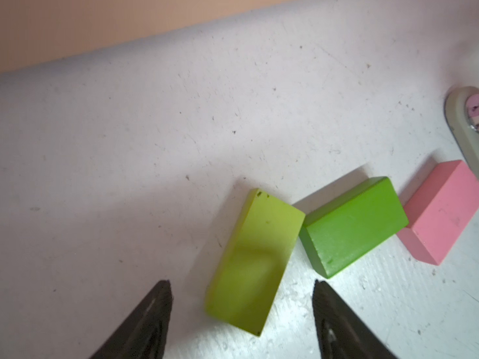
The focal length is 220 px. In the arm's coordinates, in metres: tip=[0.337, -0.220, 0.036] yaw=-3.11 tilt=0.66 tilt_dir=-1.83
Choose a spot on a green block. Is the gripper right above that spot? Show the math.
Green block: pixel (352, 224)
Where the gripper would land: (236, 287)
Offset right in the image ≈ 0.063 m
Offset up in the image ≈ 0.026 m
Image right, in the arm's axes = (cos(yaw), sin(yaw)) = (cos(-3.11), sin(-3.11)) = (-1.000, -0.032)
Image up, in the arm's axes = (-sin(yaw), cos(yaw)) = (0.032, -1.000)
Move = offset right × image right + offset up × image up = 0.063 × (-1.000, -0.032) + 0.026 × (0.032, -1.000) = (-0.062, -0.028) m
New position = tip + move = (0.337, -0.220) + (-0.062, -0.028) = (0.275, -0.248) m
Distance to move = √((-0.062)² + (-0.028)²) = 0.068 m
Lined up (within 0.02 m)? 0.068 ≥ 0.02, so no
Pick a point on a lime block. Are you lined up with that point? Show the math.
Lime block: pixel (251, 259)
Where the gripper would land: (236, 287)
Offset right in the image ≈ 0.007 m
Offset up in the image ≈ 0.012 m
Image right, in the arm's axes = (cos(yaw), sin(yaw)) = (cos(-3.11), sin(-3.11)) = (-1.000, -0.032)
Image up, in the arm's axes = (-sin(yaw), cos(yaw)) = (0.032, -1.000)
Move = offset right × image right + offset up × image up = 0.007 × (-1.000, -0.032) + 0.012 × (0.032, -1.000) = (-0.007, -0.012) m
New position = tip + move = (0.337, -0.220) + (-0.007, -0.012) = (0.330, -0.232) m
Distance to move = √((-0.007)² + (-0.012)²) = 0.014 m
Lined up (within 0.02 m)? 0.014 < 0.02, so yes
